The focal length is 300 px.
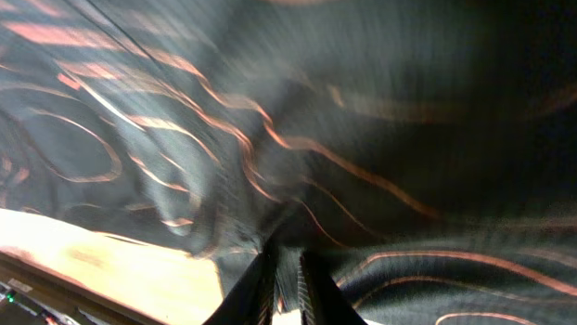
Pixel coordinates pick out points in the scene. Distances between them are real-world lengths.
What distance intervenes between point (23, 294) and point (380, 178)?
45.1 centimetres

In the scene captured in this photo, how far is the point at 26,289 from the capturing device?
344 millimetres

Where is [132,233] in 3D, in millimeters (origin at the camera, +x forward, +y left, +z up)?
(143, 75, -34)

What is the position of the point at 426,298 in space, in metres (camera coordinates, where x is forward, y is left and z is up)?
(0.089, -0.040, -0.040)

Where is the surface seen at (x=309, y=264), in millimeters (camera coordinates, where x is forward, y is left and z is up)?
(82, -6, -28)

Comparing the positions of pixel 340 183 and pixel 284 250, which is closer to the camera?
pixel 340 183

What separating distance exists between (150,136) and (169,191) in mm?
26

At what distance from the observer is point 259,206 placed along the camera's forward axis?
0.093 m

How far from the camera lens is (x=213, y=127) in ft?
0.267

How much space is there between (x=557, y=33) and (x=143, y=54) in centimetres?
8.0

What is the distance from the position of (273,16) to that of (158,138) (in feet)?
0.193

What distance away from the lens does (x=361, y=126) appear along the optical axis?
0.063 metres

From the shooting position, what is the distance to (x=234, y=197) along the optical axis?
0.097 meters

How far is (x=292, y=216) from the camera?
90 millimetres

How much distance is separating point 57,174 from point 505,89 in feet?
0.577

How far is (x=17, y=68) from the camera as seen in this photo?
0.100m

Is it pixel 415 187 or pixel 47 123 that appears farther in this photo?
pixel 47 123

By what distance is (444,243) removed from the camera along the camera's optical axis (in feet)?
0.239

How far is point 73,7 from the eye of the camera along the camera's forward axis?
73 mm

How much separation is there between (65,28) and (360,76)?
7.9 centimetres

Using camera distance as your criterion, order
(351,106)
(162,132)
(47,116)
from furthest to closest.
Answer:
(47,116) → (162,132) → (351,106)

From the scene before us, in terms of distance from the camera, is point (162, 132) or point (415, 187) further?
point (162, 132)

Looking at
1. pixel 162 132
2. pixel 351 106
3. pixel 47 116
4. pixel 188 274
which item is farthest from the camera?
pixel 188 274
